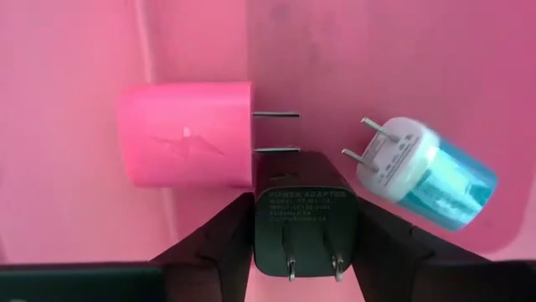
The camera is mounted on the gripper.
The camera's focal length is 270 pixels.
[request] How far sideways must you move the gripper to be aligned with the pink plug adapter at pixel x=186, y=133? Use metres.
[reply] 0.03 m left
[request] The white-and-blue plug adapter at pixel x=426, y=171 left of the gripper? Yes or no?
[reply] No
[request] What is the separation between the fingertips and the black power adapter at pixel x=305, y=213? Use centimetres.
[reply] 3 cm
